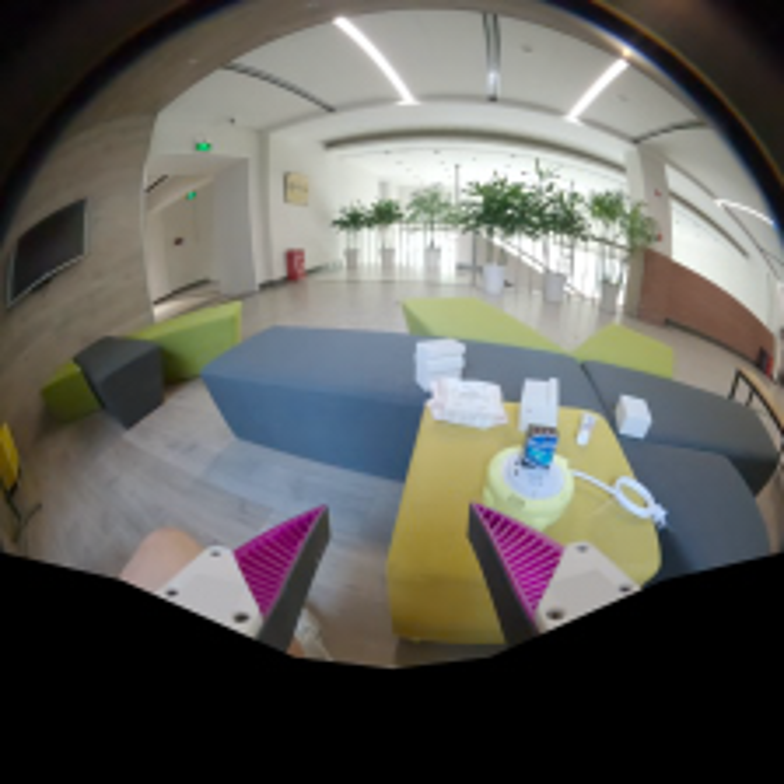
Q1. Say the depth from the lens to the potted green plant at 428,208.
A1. 5283 mm.

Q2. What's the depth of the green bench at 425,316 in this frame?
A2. 1372 mm.

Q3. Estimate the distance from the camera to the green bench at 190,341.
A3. 1557 mm.

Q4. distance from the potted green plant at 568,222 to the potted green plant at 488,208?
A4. 1131 mm.

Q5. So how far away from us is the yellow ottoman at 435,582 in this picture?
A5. 314 mm.

